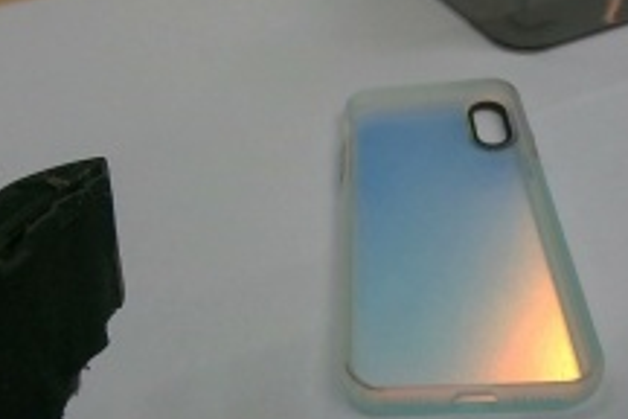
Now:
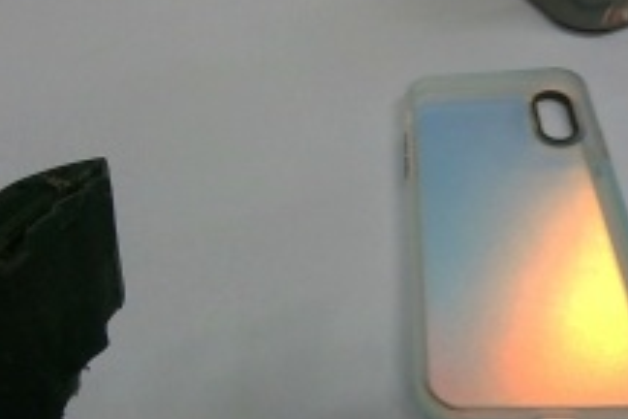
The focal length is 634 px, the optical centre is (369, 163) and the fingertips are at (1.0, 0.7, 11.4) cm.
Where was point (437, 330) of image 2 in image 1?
[363, 318]
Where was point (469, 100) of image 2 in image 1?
[408, 111]
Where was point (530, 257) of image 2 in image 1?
[461, 250]
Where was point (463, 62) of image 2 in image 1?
[404, 78]
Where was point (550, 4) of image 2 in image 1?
[490, 25]
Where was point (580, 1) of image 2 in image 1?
[518, 22]
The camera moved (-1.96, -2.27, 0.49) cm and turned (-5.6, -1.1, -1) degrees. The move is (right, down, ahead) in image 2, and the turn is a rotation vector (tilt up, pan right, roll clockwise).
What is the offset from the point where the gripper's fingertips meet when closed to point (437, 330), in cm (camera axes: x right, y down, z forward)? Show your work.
Match in image 1: (363, 318)
Lens distortion: small
Without the rotation = (363, 318) rotated by (5.6, 1.1, 1) degrees = (373, 254)
Shift in y = 254 - 330 = -76 px
Pixels from centre = 254 - 163 = 91 px
Depth = (focal length * move down - pixels from centre * move ahead) / shift = (634 * (-2.27) - 91 * 0.49) / (-76) = (-1439.18 - 44.59) / (-76) = -1483.77 / (-76) = 19.5 cm
Right of the camera = (x - centre x) * depth / focal length = (437 - 369) * 19.5 / 634 = 2.1 cm
Down from the camera = (y - centre y) * depth / focal length = (330 - 163) * 19.5 / 634 = 5.1 cm
Offset = (right, down, depth) - fingertips = (2.1, 5.1, 19.5) - (1.0, 0.7, 11.4) = (1.1, 4.4, 8.1) cm
Between the fingers? no
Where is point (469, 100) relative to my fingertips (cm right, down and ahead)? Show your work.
Match in image 1: (408, 111)
Lens distortion: small
Without the rotation = (408, 111) rotated by (5.6, 1.1, 1) degrees = (422, 49)
Shift in y = 49 - 100 = -51 px
Pixels from centre = 49 - 163 = -114 px
Depth = (focal length * move down - pixels from centre * move ahead) / shift = (634 * (-2.27) - (-114) * 0.49) / (-51) = (-1439.18 - (-55.86)) / (-51) = -1383.32 / (-51) = 27.1 cm
Right of the camera = (x - centre x) * depth / focal length = (469 - 369) * 27.1 / 634 = 4.3 cm
Down from the camera = (y - centre y) * depth / focal length = (100 - 163) * 27.1 / 634 = -2.7 cm
Offset = (right, down, depth) - fingertips = (4.3, -2.7, 27.1) - (1.0, 0.7, 11.4) = (3.3, -3.4, 15.7) cm
Between the fingers? no
